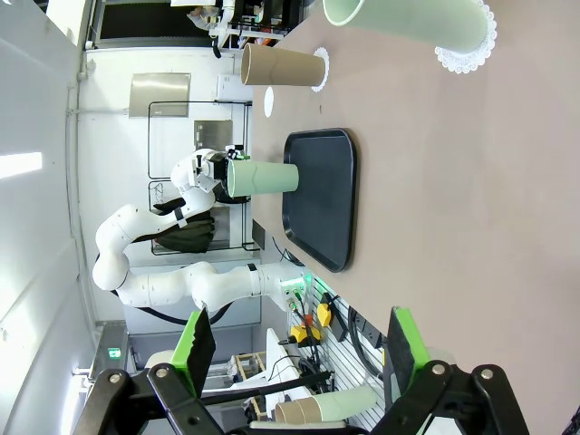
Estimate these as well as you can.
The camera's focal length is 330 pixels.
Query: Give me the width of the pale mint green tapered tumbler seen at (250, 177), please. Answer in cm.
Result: Close to 7.0 centimeters.
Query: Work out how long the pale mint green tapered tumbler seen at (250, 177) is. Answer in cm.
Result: 16.5 centimeters or so.
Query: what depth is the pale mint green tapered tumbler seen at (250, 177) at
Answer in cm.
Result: Close to 71.5 centimeters.
